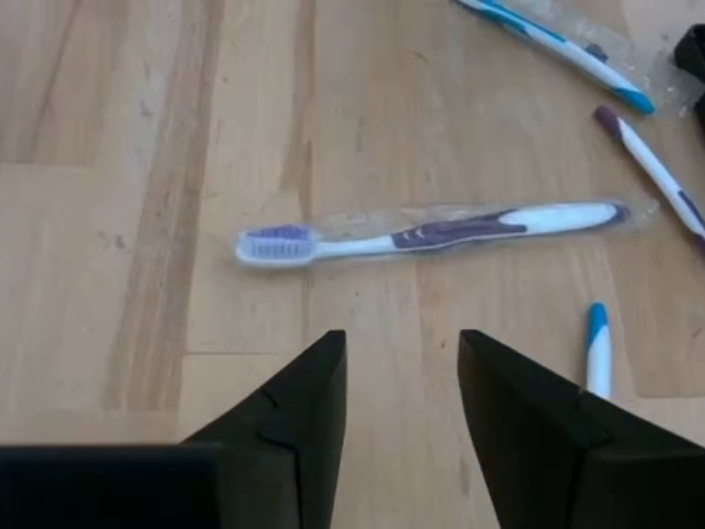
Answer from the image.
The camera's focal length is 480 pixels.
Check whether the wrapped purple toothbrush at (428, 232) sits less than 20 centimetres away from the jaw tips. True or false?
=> true
